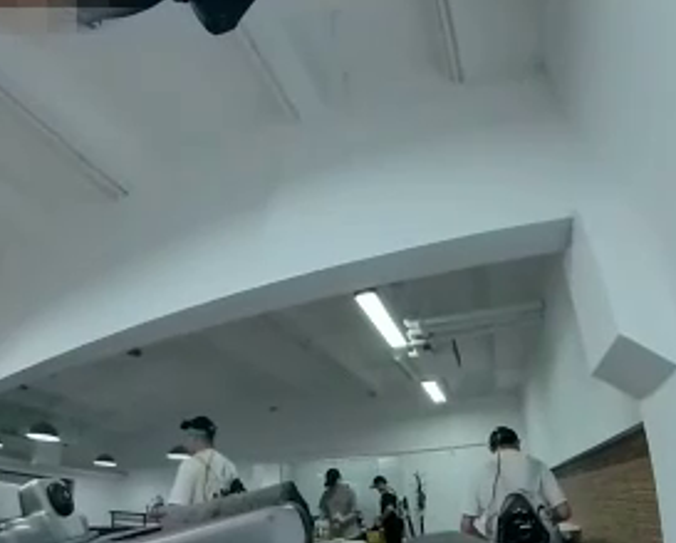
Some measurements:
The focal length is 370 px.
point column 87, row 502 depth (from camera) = 214.1in
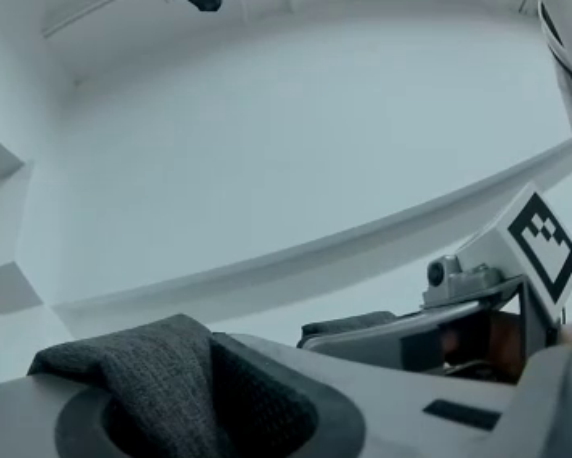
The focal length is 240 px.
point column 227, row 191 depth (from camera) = 34.8in
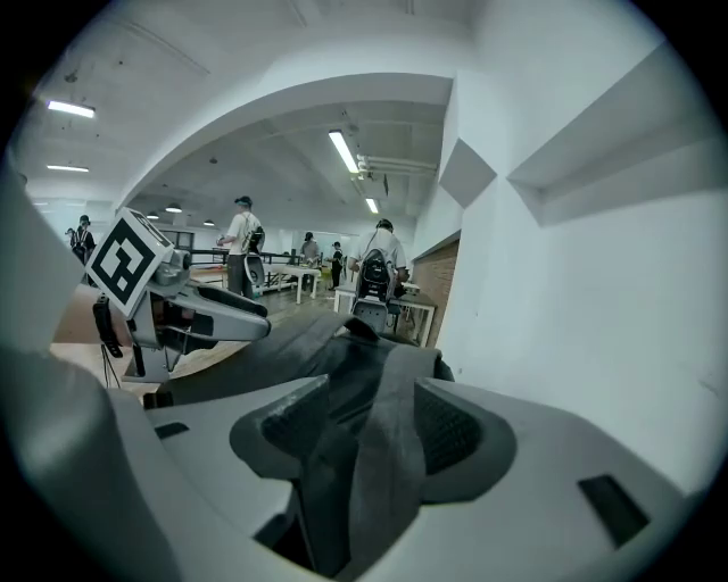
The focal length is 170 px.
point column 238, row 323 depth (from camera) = 5.7in
